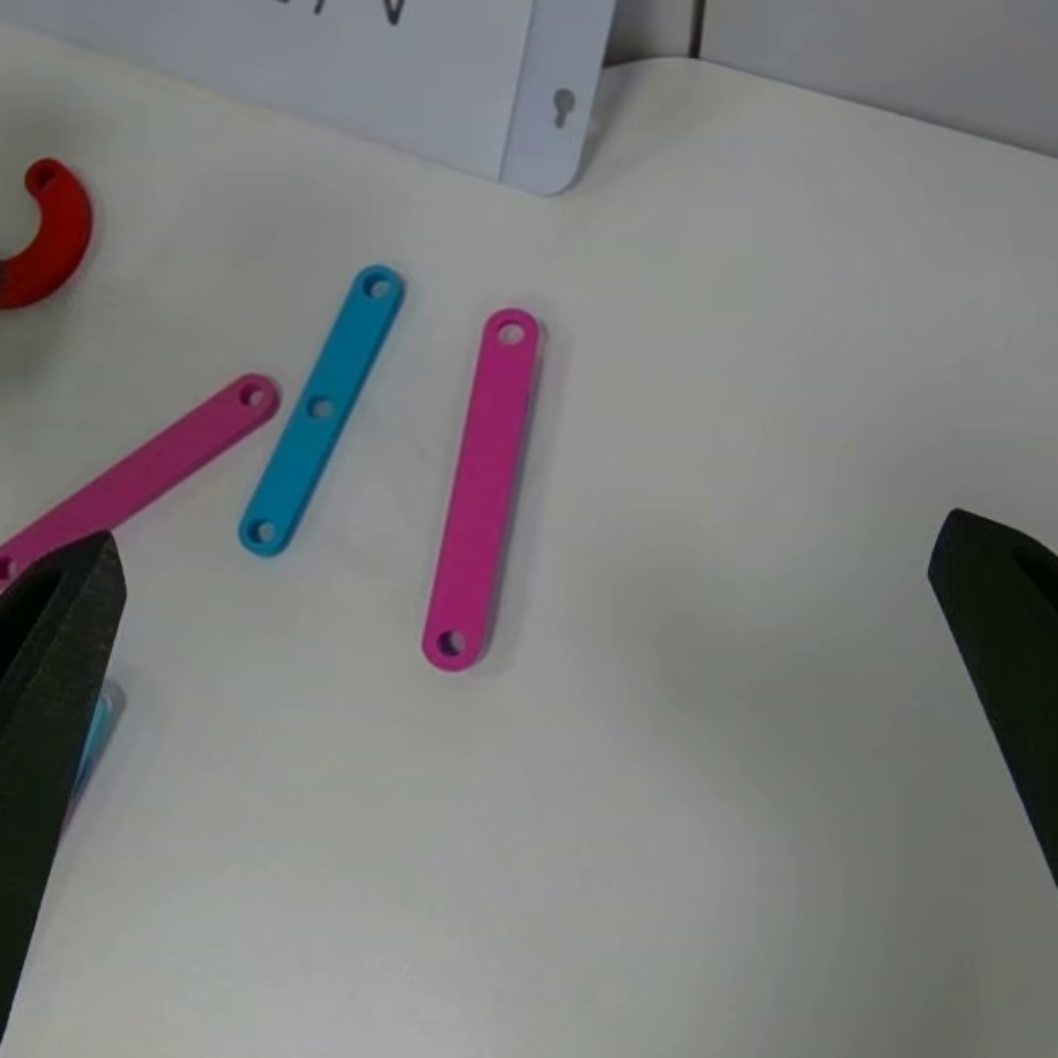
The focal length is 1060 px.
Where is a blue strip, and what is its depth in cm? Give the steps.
Pixel: (370, 305)
Opposite edges: (256, 552), (389, 268)
Apparent size = sqrt((389 - 256)**2 + (552 - 268)**2) = 314 px
Real size ~ 11.8 cm
Distance from the camera = focal length * real size / apparent size = 1060 * 11.8 / 314 = 39.8 cm
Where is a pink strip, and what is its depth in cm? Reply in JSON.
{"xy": [240, 408], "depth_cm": 39.6}
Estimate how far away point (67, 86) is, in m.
0.451
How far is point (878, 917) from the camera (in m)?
0.328
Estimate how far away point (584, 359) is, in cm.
38.7
